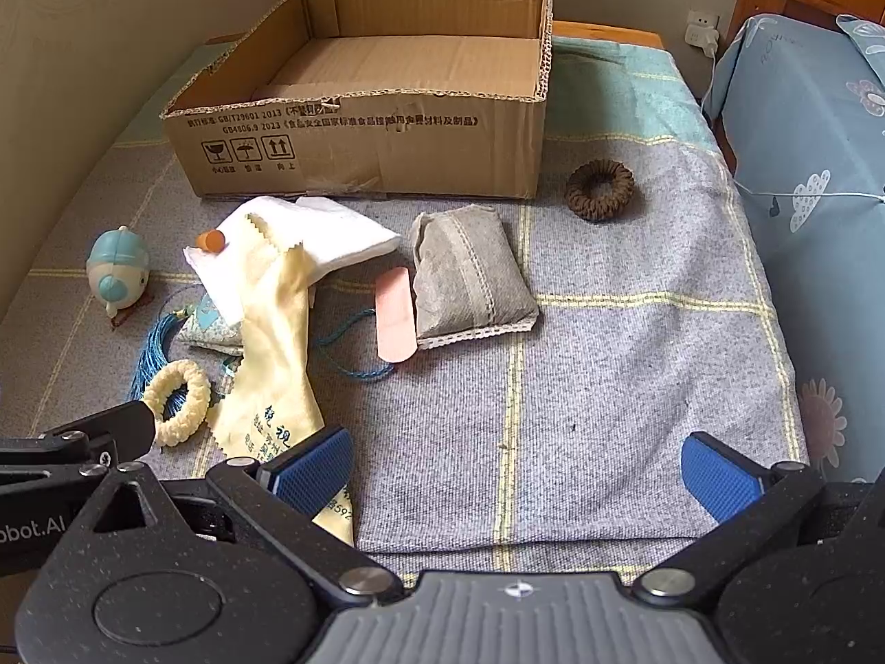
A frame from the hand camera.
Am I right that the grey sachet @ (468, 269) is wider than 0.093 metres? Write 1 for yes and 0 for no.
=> 0
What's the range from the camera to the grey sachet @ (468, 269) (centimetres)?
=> 26.3
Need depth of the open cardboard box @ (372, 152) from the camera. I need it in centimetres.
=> 28.8
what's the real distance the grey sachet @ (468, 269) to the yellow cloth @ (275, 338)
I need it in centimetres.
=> 10.3
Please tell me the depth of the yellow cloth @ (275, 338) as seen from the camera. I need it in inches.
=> 8.3
